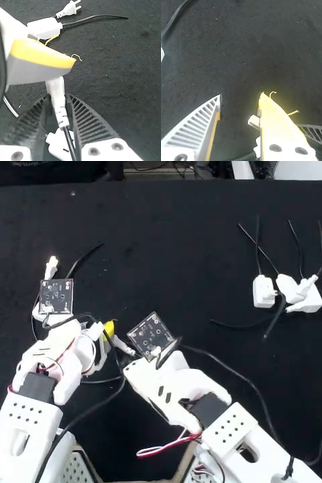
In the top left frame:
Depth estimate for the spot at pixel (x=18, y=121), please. 9.2 centimeters
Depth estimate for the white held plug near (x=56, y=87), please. 12.2 centimeters
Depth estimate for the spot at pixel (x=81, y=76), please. 22.1 centimeters
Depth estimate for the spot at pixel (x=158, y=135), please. 18.9 centimeters
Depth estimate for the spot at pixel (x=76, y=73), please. 22.3 centimeters
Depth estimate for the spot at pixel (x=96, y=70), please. 22.8 centimeters
